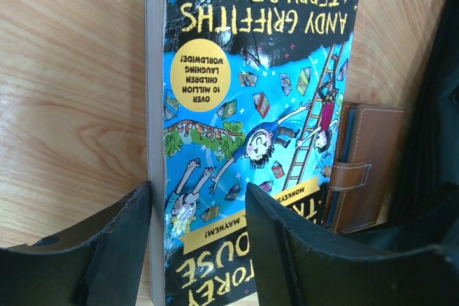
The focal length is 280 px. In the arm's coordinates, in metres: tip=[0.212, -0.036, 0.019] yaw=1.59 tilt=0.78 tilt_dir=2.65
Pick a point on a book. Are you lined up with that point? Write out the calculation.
Book: at (257, 127)
Where the gripper would land if lowered straight down: (198, 187)
Error right in the image ≈ 0.030 m
Error up in the image ≈ 0.033 m
Image right, in the arm's axes = (cos(yaw), sin(yaw)) = (cos(1.59), sin(1.59)) = (-0.019, 1.000)
Image up, in the arm's axes = (-sin(yaw), cos(yaw)) = (-1.000, -0.019)
Move = error right × image right + error up × image up = 0.030 × (-0.019, 1.000) + 0.033 × (-1.000, -0.019) = (-0.034, 0.029) m
New position = tip + move = (0.212, -0.036) + (-0.034, 0.029) = (0.178, -0.007) m
Distance to move = √((-0.034)² + 0.029²) = 0.045 m
Lined up (within 0.02 m)? 0.045 ≥ 0.02, so no
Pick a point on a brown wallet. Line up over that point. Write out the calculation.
Brown wallet: at (368, 165)
Where the gripper would land if lowered straight down: (198, 187)
Error right in the image ≈ 0.150 m
Error up in the image ≈ -0.003 m
Image right, in the arm's axes = (cos(yaw), sin(yaw)) = (cos(1.59), sin(1.59)) = (-0.019, 1.000)
Image up, in the arm's axes = (-sin(yaw), cos(yaw)) = (-1.000, -0.019)
Move = error right × image right + error up × image up = 0.150 × (-0.019, 1.000) + (-0.003) × (-1.000, -0.019) = (0.000, 0.150) m
New position = tip + move = (0.212, -0.036) + (0.000, 0.150) = (0.212, 0.114) m
Distance to move = √(0.000² + 0.150²) = 0.150 m
Lined up already (within 0.02 m)? 0.150 ≥ 0.02, so no
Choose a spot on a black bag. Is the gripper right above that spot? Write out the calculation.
Black bag: at (435, 127)
Where the gripper would land if lowered straight down: (198, 187)
Error right in the image ≈ 0.211 m
Error up in the image ≈ 0.027 m
Image right, in the arm's axes = (cos(yaw), sin(yaw)) = (cos(1.59), sin(1.59)) = (-0.019, 1.000)
Image up, in the arm's axes = (-sin(yaw), cos(yaw)) = (-1.000, -0.019)
Move = error right × image right + error up × image up = 0.211 × (-0.019, 1.000) + 0.027 × (-1.000, -0.019) = (-0.031, 0.210) m
New position = tip + move = (0.212, -0.036) + (-0.031, 0.210) = (0.181, 0.174) m
Distance to move = √((-0.031)² + 0.210²) = 0.212 m
Lined up (within 0.02 m)? 0.212 ≥ 0.02, so no
